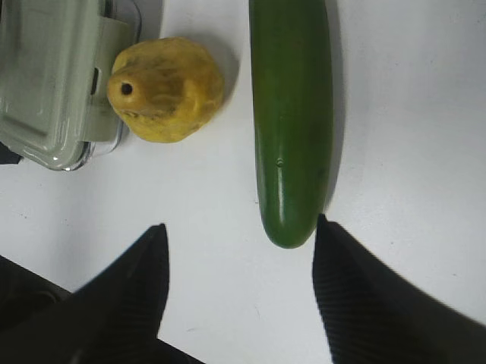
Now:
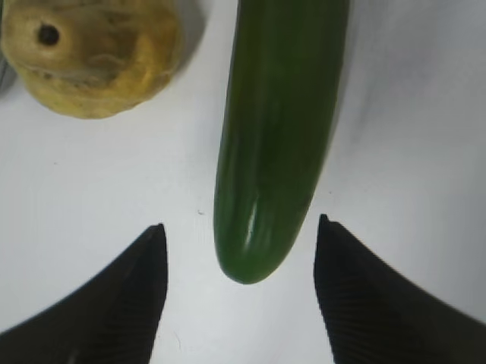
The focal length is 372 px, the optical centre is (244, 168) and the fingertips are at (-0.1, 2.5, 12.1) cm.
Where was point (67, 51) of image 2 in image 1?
[137, 96]
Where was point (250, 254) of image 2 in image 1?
[285, 223]
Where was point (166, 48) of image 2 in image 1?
[205, 85]
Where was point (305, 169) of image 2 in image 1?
[314, 148]
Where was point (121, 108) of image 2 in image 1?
[186, 131]
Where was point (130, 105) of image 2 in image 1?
[194, 128]
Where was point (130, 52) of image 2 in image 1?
[181, 91]
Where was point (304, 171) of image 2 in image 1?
[314, 149]
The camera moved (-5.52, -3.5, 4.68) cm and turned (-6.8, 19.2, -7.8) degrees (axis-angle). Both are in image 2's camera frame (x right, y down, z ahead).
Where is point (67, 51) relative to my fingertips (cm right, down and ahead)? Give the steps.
Match in image 1: (137, 96)
Lens distortion: small
Corrected for the turn = (137, 96) rotated by (6.8, -19.2, 7.8) degrees = (-8, 5)
Shift in x = -8 − 67 = -75 px
Pixels from centre = -8 − 244 = -252 px
Depth = (focal length × move right − pixels from centre × move ahead) / shift = (372 × (-5.52) − (-252) × 4.68) / (-75) = (-2053.44 − (-1179.36)) / (-75) = -874.08 / (-75) = 11.7 cm
Right of the camera = (x − centre x) × depth / focal length = (67 − 244) × 11.7 / 372 = -5.6 cm
Down from the camera = (y − centre y) × depth / focal length = (51 − 168) × 11.7 / 372 = -3.7 cm
From the fingertips = (right, down, depth) − fingertips = (-5.6, -3.7, 11.7) − (-0.1, 2.5, 12.1) = (-5.5, -6.2, -0.4) cm
Would the fingertips close on that exact spot? no
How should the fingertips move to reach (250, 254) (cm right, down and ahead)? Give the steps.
Match in image 1: (285, 223)
Lens distortion: small
Corrected for the turn = (285, 223) rotated by (6.8, -19.2, 7.8) degrees = (154, 175)
Shift in x = 154 − 250 = -96 px
Pixels from centre = 154 − 244 = -90 px
Depth = (focal length × move right − pixels from centre × move ahead) / shift = (372 × (-5.52) − (-90) × 4.68) / (-96) = (-2053.44 − (-421.2)) / (-96) = -1632.24 / (-96) = 17.0 cm
Right of the camera = (x − centre x) × depth / focal length = (250 − 244) × 17.0 / 372 = 0.3 cm
Down from the camera = (y − centre y) × depth / focal length = (254 − 168) × 17.0 / 372 = 3.9 cm
From the fingertips = (right, down, depth) − fingertips = (0.3, 3.9, 17.0) − (-0.1, 2.5, 12.1) = (0.4, 1.4, 4.9) cm
Would the fingertips close on that exact spot? no
